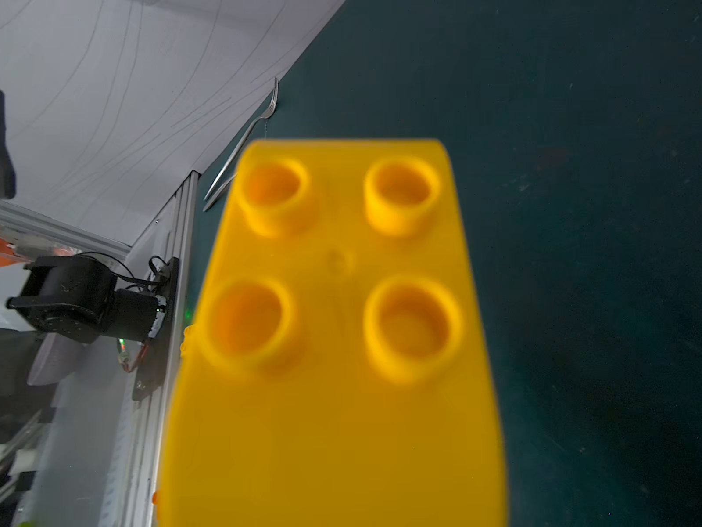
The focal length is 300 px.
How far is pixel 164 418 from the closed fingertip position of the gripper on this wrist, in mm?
335

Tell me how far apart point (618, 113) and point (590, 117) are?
0.46 inches

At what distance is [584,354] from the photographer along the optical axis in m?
0.145

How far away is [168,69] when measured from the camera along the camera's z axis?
1.488 feet

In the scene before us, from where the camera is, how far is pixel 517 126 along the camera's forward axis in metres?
0.203

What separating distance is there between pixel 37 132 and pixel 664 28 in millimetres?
789

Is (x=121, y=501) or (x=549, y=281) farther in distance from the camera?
(x=121, y=501)

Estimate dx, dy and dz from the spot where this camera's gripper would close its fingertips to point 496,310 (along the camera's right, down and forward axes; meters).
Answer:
(0.086, -0.025, 0.076)

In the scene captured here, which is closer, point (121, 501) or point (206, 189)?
point (121, 501)

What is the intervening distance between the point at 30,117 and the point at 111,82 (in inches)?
6.25

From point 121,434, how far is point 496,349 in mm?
477

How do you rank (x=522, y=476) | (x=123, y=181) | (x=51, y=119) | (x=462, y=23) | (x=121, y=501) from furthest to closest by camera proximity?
(x=123, y=181), (x=51, y=119), (x=121, y=501), (x=462, y=23), (x=522, y=476)

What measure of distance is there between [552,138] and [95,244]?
0.865 meters

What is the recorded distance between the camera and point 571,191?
171mm

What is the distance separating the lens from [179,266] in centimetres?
45.3

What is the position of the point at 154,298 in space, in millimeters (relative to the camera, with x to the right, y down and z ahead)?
(-291, 49, 418)

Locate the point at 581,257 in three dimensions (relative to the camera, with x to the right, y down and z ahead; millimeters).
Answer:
(116, -3, 158)

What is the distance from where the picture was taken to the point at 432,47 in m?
0.281

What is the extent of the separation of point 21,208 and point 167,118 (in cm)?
38.6

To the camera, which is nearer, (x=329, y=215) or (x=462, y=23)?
(x=329, y=215)

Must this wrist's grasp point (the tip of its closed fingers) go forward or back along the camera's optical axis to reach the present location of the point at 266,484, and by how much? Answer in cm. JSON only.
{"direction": "back", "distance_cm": 5.2}

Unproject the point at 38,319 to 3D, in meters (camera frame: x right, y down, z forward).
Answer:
(-0.353, 0.058, 0.309)

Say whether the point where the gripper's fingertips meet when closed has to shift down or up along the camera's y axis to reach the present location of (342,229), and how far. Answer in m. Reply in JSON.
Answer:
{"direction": "up", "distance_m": 0.056}

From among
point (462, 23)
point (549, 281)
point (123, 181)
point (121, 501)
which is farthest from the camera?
point (123, 181)

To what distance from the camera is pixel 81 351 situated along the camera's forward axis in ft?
2.107

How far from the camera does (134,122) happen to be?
0.499 meters

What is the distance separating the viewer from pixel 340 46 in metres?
0.392
